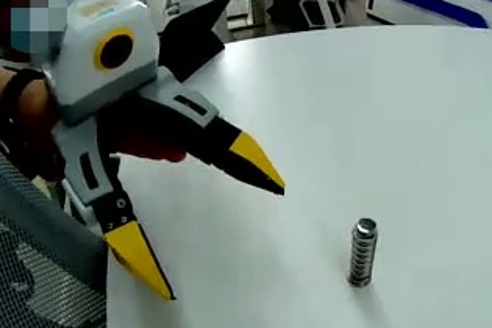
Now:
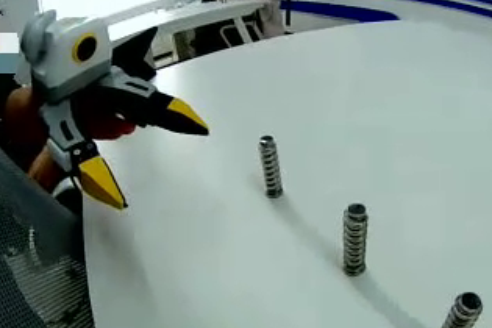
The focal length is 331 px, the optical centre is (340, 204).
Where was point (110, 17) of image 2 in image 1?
out of view
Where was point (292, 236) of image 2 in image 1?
out of view
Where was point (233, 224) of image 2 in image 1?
[299, 315]
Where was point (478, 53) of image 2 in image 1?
out of view
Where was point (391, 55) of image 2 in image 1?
out of view
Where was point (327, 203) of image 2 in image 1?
[422, 307]
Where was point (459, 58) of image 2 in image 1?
out of view
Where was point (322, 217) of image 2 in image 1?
out of view
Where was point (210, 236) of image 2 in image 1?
out of view
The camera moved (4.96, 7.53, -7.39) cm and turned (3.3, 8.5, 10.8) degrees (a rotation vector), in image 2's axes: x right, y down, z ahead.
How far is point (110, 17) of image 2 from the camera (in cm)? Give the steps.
In image 1: out of view, so can't triangulate
Estimated depth: about 284.8 cm
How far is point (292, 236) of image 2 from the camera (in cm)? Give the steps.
In image 1: out of view, so can't triangulate
Estimated depth: about 26.3 cm
